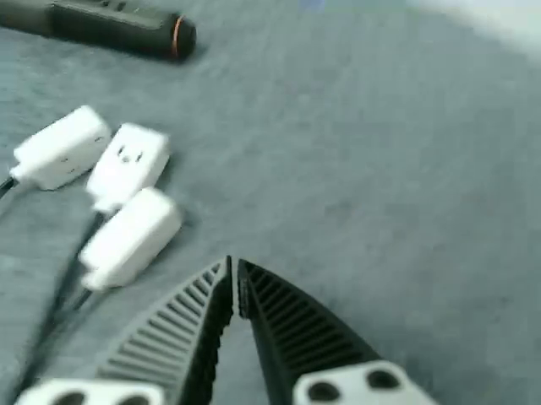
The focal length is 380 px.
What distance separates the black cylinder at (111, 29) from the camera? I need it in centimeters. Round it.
~28 cm

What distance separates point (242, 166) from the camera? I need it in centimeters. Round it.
~25 cm

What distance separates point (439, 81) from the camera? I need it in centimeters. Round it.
~32 cm

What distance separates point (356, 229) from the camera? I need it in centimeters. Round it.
~23 cm

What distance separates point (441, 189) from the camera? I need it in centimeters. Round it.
~25 cm

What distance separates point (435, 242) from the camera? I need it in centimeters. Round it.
~23 cm

